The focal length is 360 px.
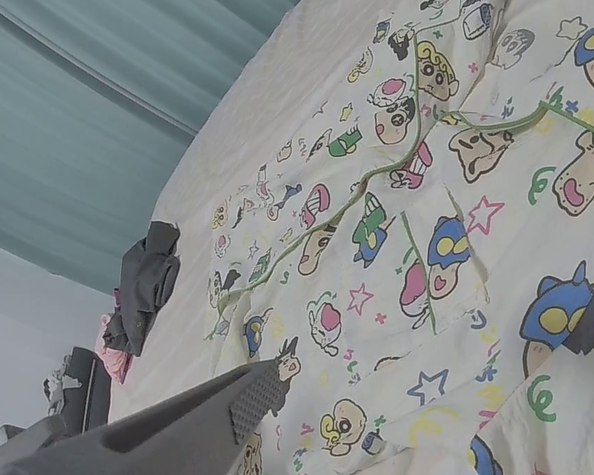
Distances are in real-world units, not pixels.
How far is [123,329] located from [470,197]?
90.5 cm

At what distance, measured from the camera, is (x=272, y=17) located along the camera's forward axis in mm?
1465

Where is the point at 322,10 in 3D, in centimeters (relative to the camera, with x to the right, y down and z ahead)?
(2.7, -52.1, 75.6)

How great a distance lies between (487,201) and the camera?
0.575ft

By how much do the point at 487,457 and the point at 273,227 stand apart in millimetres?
329

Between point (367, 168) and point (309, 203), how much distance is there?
0.080m

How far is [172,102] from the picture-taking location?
1.753 meters

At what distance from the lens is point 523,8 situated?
0.197 m

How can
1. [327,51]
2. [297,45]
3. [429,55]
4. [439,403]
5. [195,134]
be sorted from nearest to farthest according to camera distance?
1. [439,403]
2. [429,55]
3. [327,51]
4. [297,45]
5. [195,134]

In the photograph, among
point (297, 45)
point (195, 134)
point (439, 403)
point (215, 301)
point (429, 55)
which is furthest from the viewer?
point (195, 134)

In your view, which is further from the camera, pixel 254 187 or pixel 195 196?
pixel 195 196

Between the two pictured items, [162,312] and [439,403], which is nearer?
[439,403]

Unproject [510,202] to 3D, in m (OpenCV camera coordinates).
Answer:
(0.108, -0.017, 0.161)

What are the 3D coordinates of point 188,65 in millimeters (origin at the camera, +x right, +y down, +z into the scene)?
(-545, -760, 1622)

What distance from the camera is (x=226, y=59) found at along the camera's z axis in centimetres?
160.4

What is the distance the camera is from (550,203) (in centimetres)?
14.0

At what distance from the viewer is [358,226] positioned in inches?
10.93

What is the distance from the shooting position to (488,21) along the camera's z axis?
0.699 feet

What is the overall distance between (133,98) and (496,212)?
190.8 cm

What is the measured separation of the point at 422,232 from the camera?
0.711 feet

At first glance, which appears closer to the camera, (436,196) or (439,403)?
(439,403)

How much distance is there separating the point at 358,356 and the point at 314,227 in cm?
13.2

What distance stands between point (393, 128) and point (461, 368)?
0.196 meters
